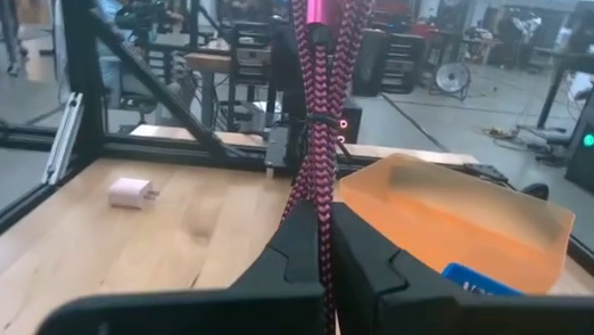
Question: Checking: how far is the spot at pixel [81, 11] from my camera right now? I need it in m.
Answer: approximately 0.5 m

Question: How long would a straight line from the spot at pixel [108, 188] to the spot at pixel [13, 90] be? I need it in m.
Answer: approximately 3.8 m

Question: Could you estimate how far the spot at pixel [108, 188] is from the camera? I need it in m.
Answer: approximately 0.5 m

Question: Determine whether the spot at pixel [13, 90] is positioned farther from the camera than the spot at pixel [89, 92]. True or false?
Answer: true

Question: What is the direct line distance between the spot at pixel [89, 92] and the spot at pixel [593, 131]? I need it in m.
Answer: approximately 3.6 m

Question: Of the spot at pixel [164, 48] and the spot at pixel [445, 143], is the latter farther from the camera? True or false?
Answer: true

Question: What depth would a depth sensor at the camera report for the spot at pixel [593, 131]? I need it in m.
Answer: approximately 3.0 m

